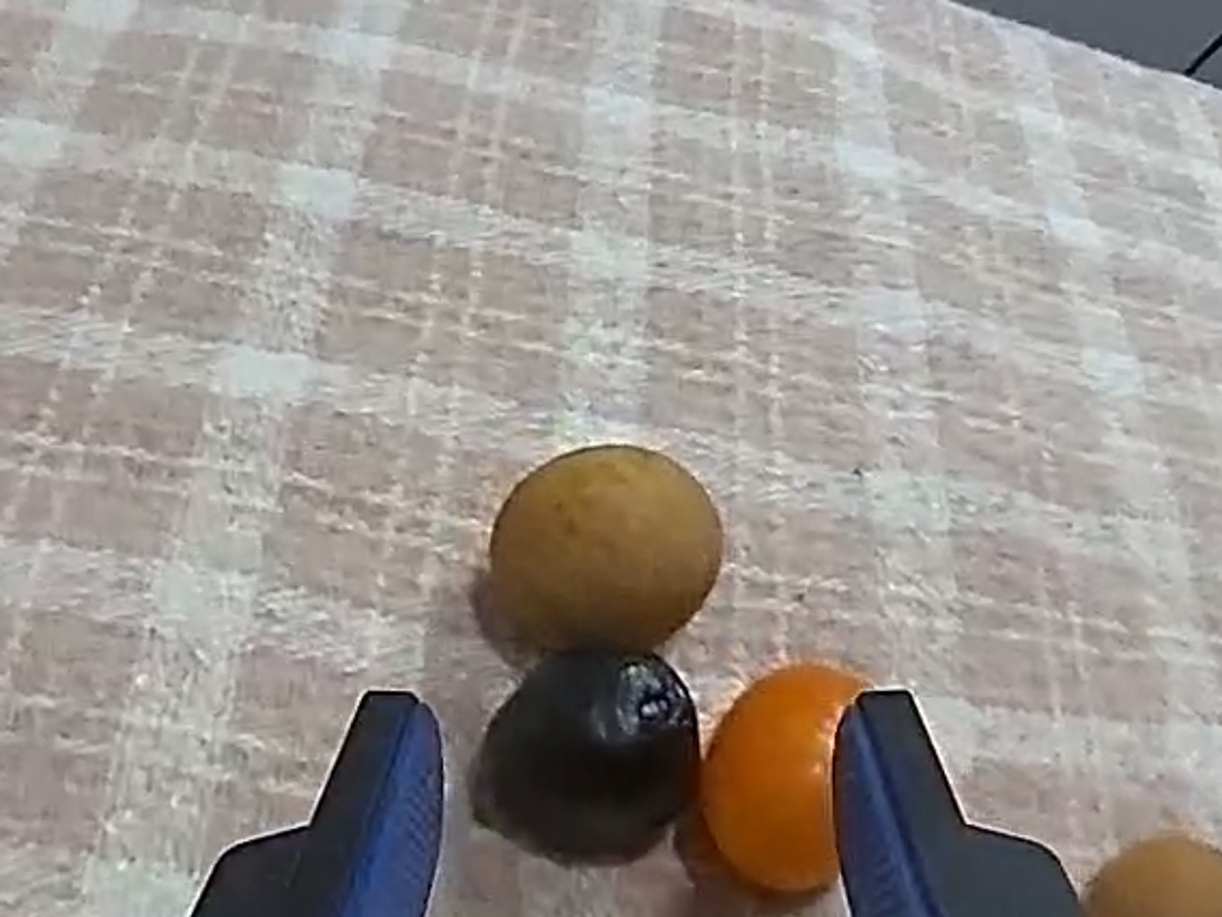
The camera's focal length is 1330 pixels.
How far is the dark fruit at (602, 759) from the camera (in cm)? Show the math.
True span ≈ 2.5 cm
Opposite edges: (477, 746), (698, 770)
Apparent span = √((698 − 477)² + (770 − 746)²) = 222 px
Depth = focal length × true span / apparent span = 1330 × 2.5 / 222 = 15.0 cm
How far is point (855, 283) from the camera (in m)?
0.227
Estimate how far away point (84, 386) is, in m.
0.167
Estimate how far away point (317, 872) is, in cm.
9.1
